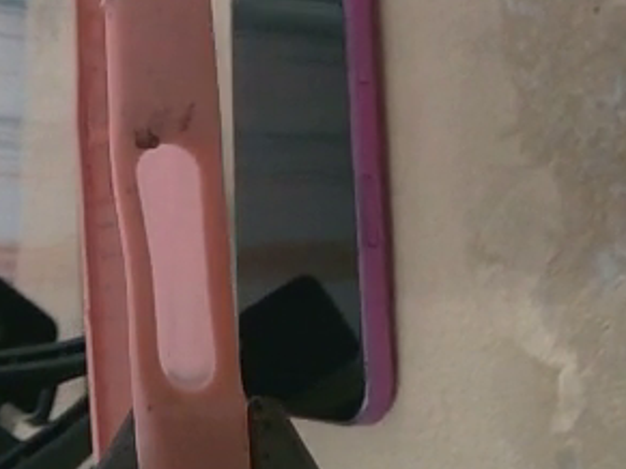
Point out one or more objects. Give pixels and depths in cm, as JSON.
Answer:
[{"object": "pink case", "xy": [151, 76], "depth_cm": 7.4}]

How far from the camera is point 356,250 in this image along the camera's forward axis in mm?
211

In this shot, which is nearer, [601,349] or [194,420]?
[194,420]

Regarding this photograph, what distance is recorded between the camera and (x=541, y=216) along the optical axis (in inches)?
6.76

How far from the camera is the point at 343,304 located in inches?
8.47

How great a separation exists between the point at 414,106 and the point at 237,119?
79 millimetres

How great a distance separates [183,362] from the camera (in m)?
0.073

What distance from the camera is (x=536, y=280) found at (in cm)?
17.3

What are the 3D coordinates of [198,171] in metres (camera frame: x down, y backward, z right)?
(-0.006, -0.074, -0.010)

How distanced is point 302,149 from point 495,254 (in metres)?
0.072

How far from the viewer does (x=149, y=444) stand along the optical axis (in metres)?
0.071

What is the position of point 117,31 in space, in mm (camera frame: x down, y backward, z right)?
(-18, -74, -18)

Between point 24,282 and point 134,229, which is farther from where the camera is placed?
point 24,282

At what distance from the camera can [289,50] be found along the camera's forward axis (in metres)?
0.241

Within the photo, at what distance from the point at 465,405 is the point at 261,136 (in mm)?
105

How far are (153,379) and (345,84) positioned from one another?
0.155 metres

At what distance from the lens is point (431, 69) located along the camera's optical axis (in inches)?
7.93

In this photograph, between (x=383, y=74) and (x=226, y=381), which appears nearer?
(x=226, y=381)
